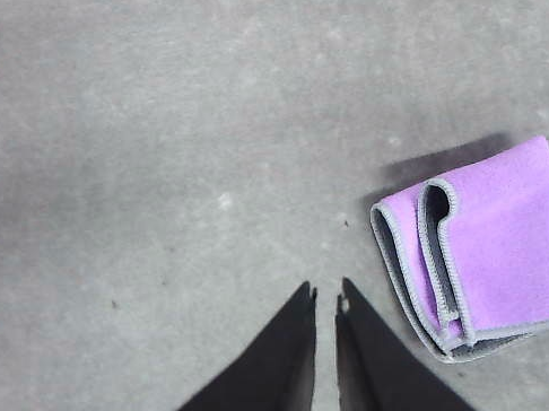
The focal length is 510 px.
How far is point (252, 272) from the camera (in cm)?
32.0
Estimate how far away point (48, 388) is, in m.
0.278
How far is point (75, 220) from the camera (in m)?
0.301
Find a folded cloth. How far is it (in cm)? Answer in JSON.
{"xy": [493, 244], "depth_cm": 35.7}
